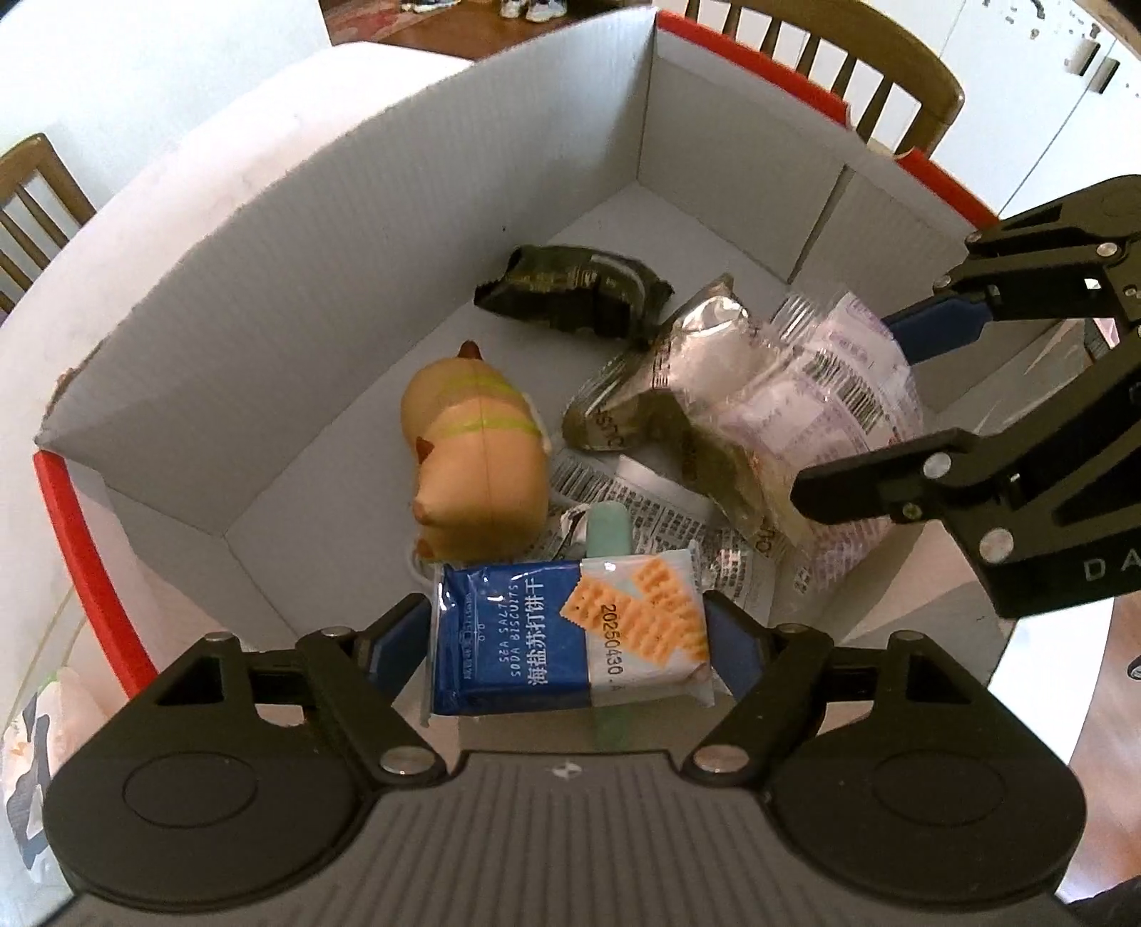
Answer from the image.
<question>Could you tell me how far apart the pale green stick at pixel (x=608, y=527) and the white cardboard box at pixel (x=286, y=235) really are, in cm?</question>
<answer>13.6 cm</answer>
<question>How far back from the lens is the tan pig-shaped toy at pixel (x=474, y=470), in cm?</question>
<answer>15.2 cm</answer>
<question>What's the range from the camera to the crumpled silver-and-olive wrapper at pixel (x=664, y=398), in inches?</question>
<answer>7.0 in</answer>
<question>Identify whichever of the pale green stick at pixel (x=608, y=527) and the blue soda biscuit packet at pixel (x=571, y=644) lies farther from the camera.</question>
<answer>The pale green stick</answer>
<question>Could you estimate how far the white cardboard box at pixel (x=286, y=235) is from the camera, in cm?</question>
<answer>13.3 cm</answer>
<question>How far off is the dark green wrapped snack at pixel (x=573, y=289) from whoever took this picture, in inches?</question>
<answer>7.5 in</answer>
